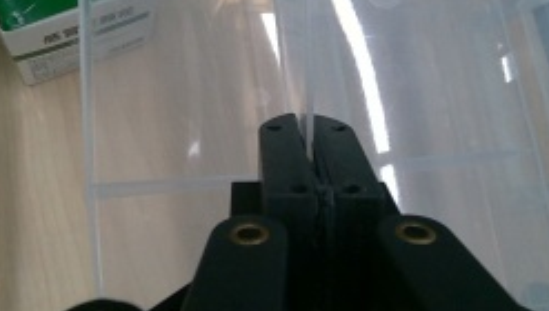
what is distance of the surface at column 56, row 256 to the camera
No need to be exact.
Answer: 26 cm, roughly.
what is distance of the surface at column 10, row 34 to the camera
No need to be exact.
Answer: 21 cm, roughly.
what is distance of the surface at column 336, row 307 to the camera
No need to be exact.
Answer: 8 cm, roughly.
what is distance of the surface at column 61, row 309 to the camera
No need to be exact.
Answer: 26 cm, roughly.
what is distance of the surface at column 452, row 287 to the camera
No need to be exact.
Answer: 6 cm, roughly.
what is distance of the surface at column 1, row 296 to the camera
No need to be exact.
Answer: 25 cm, roughly.
